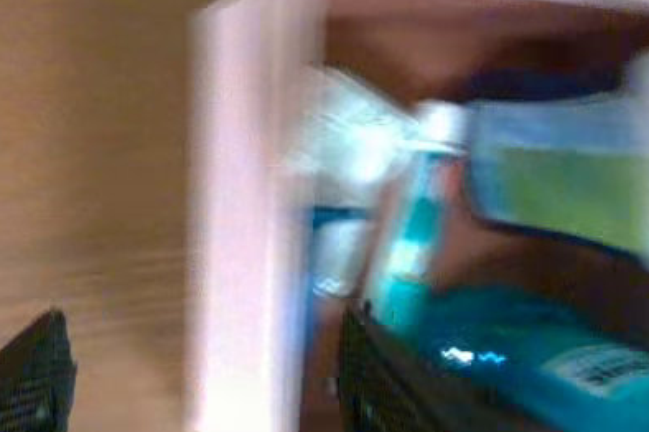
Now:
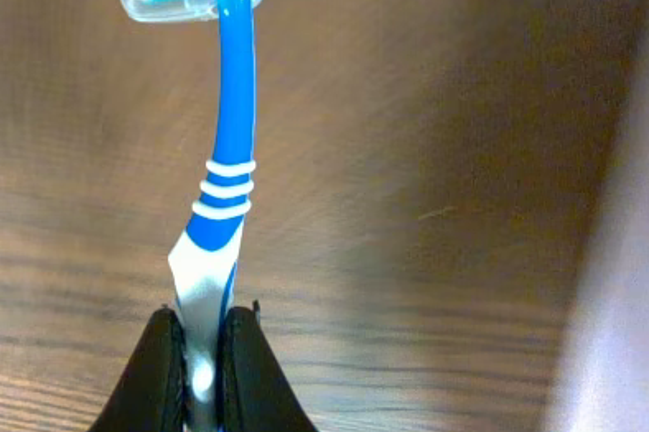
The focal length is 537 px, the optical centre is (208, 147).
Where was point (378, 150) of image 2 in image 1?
[33, 175]
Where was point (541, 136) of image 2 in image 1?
[141, 143]
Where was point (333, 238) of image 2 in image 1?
[16, 237]
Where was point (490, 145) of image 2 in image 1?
[108, 156]
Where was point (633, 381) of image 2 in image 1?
[210, 281]
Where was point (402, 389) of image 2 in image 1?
[88, 322]
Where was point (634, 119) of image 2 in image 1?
[200, 121]
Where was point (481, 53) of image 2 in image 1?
[89, 100]
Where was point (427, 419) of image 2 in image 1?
[109, 337]
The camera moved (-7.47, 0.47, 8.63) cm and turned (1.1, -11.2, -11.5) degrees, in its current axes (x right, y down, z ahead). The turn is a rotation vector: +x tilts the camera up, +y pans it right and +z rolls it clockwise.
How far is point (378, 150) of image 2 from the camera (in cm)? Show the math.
In image 1: (33, 175)
Lens distortion: small
Without the rotation = (33, 175) rotated by (-1.1, 11.2, 11.5) degrees = (140, 160)
Disparity in x = 140 − 378 = -238 px
Pixels from centre = 140 − 208 = -68 px
Depth = (focal length × move right − pixels from centre × move ahead) / disparity = (537 × (-7.47) − (-68) × 8.63) / (-238) = (-4011.39 − (-586.84)) / (-238) = -3424.55 / (-238) = 14.4 cm
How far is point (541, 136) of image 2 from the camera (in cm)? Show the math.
In image 1: (141, 143)
Lens distortion: small
Without the rotation = (141, 143) rotated by (-1.1, 11.2, 11.5) degrees = (247, 151)
Disparity in x = 247 − 541 = -294 px
Pixels from centre = 247 − 208 = 39 px
Depth = (focal length × move right − pixels from centre × move ahead) / disparity = (537 × (-7.47) − 39 × 8.63) / (-294) = (-4011.39 − 336.57) / (-294) = -4347.96 / (-294) = 14.8 cm
